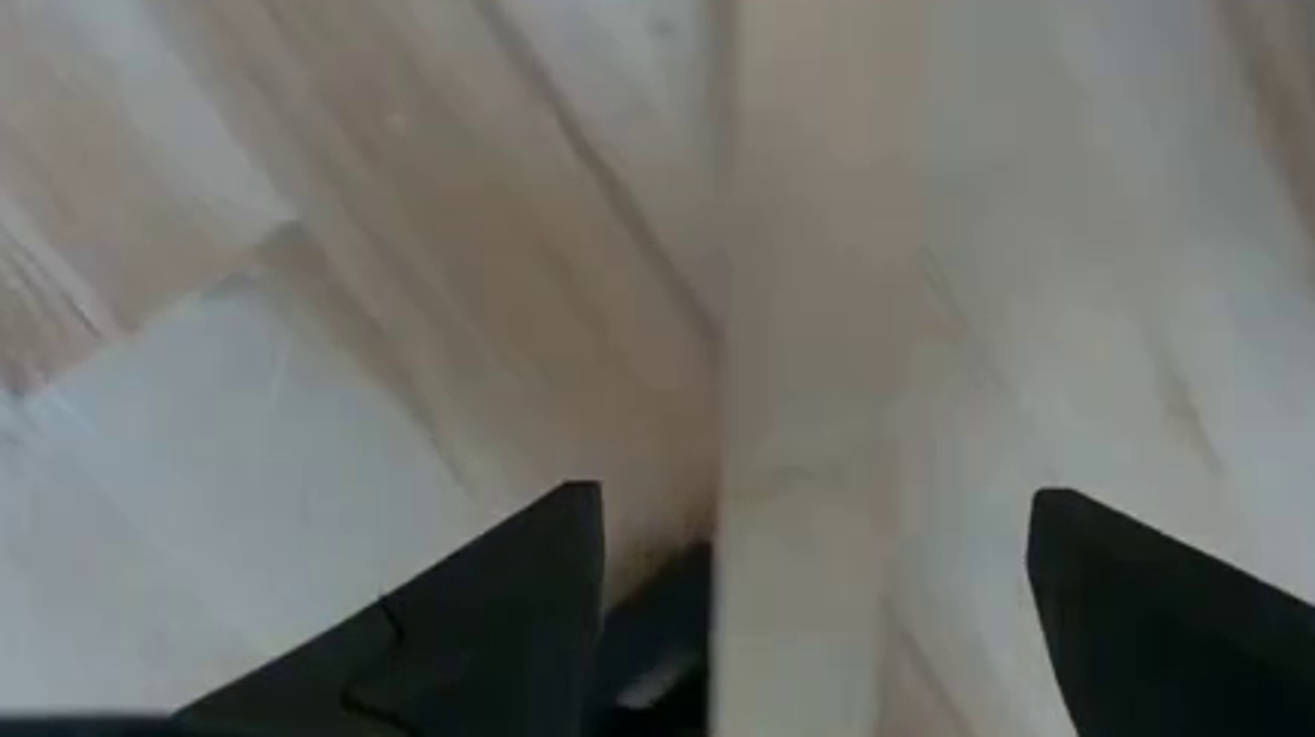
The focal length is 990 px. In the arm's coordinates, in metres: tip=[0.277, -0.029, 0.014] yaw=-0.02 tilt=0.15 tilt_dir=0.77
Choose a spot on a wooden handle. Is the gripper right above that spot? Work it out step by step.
Wooden handle: at (799, 264)
Where the gripper would land: (797, 473)
Gap right in the image ≈ 0.000 m
Gap up in the image ≈ 0.025 m
Image right, in the arm's axes = (cos(yaw), sin(yaw)) = (cos(-0.02), sin(-0.02)) = (1.000, -0.020)
Image up, in the arm's axes = (-sin(yaw), cos(yaw)) = (0.020, 1.000)
Move = gap right × image right + gap up × image up = 0.000 × (1.000, -0.020) + 0.025 × (0.020, 1.000) = (0.001, 0.025) m
Target = tip + move = (0.277, -0.029) + (0.001, 0.025) = (0.278, -0.004) m
Length of the move = √(0.001² + 0.025²) = 0.025 m
Lined up (within 0.02 m)? 0.025 ≥ 0.02, so no
